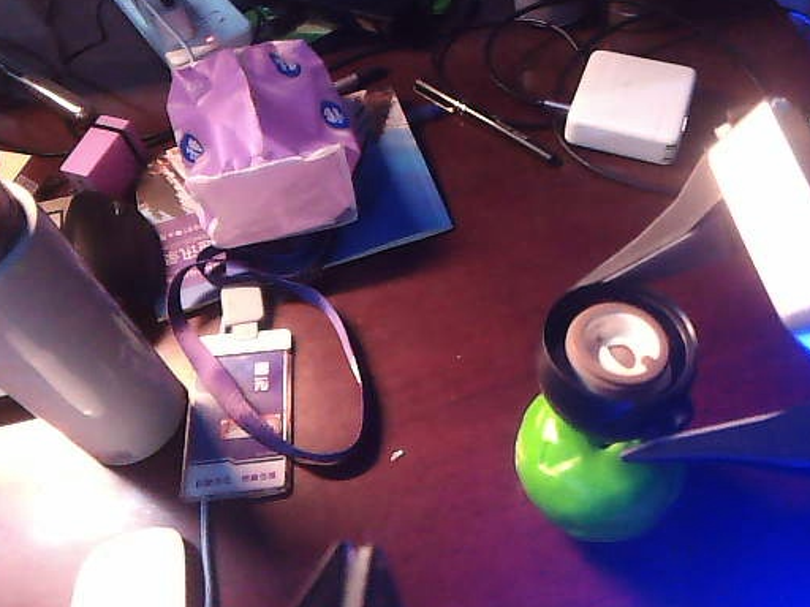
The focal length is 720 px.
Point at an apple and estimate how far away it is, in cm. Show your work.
Pixel: (595, 481)
Edges: (515, 444), (659, 520)
Size in pixels = sqrt((659 - 515)**2 + (520 - 444)**2) = 163 px
Physical size ~ 7.4 cm
Depth = focal length * physical size / size in pixels = 720 * 7.4 / 163 = 32.7 cm
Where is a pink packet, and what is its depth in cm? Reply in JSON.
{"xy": [263, 143], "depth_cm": 43.4}
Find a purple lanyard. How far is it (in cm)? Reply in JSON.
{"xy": [241, 411], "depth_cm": 42.5}
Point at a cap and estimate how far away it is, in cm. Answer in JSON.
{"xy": [619, 353], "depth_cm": 29.8}
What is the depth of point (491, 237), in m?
0.496
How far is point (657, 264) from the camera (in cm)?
30.6
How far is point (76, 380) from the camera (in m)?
0.347
